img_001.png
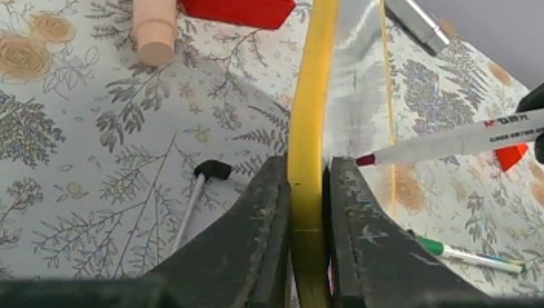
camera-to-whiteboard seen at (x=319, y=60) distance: 14.9 cm
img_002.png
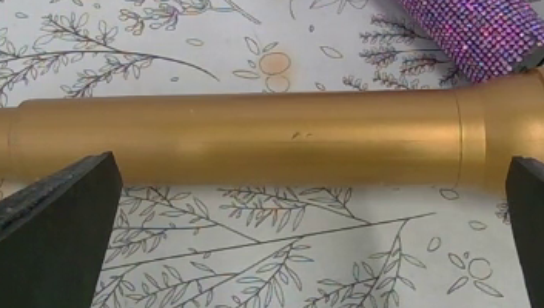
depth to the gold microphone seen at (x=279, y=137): 22.3 cm
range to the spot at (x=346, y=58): 27.4 cm
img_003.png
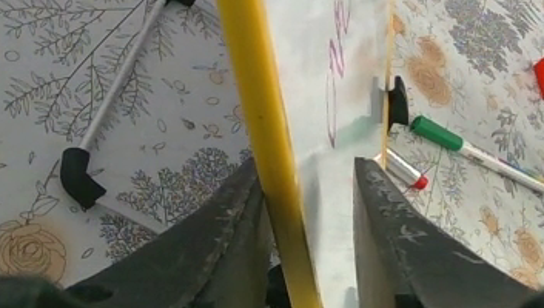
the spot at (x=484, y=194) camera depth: 45.4 cm
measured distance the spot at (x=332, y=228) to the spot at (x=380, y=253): 7.1 cm
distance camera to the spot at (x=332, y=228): 16.2 cm
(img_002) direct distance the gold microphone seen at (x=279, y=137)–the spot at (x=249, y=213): 3.7 cm
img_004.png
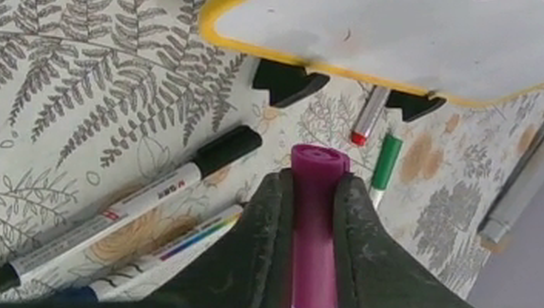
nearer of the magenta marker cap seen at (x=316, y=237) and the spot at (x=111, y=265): the magenta marker cap seen at (x=316, y=237)
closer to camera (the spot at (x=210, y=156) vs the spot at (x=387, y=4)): the spot at (x=387, y=4)
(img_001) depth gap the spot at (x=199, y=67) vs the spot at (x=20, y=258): 17.1 cm
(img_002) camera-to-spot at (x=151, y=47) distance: 28.0 cm
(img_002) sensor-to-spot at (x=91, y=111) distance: 23.3 cm
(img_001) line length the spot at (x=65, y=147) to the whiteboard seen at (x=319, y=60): 27.7 cm
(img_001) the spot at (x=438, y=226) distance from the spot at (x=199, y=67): 23.5 cm
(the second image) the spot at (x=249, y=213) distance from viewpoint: 24.6 cm
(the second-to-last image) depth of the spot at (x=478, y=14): 62.6 cm
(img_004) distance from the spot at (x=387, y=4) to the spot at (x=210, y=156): 11.5 cm
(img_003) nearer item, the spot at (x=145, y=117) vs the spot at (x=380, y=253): the spot at (x=380, y=253)
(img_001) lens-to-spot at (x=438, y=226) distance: 54.9 cm
